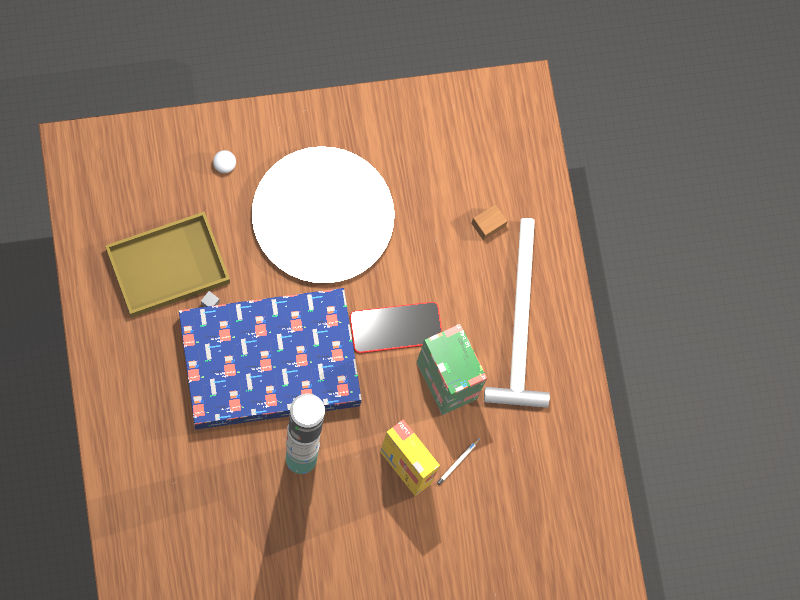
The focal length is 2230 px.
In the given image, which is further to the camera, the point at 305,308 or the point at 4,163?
the point at 4,163

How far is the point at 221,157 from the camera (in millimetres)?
3877

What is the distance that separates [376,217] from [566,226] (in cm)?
33.6

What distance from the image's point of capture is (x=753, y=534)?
4588mm

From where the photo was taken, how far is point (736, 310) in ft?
15.44

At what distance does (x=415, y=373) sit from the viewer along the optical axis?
384.4 cm

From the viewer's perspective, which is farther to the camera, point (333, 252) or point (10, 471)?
point (10, 471)

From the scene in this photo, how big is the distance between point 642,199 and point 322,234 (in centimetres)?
108.7

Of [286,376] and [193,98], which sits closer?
[286,376]

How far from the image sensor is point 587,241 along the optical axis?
4.72 meters

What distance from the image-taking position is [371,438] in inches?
149.98

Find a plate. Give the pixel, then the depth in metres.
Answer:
(323, 214), 3.900 metres

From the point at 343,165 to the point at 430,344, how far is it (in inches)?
16.30

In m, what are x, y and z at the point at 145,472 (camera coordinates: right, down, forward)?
(-0.429, 0.291, 3.768)

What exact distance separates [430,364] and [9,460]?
1175mm

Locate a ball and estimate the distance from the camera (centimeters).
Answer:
[224, 161], 387.5 centimeters

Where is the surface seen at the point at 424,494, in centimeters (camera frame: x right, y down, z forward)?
(4.2, 33.0, 379.1)

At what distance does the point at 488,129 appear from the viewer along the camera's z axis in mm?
3965

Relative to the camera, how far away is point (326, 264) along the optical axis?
3872 mm
